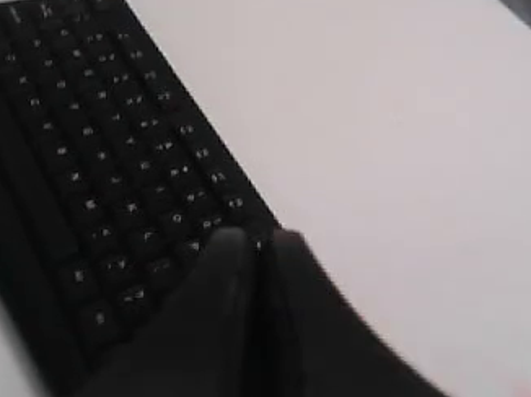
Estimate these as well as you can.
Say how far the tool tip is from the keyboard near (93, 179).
12.3 in
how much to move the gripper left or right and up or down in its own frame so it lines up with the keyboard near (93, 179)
3.1 in to the left; 4.4 in down
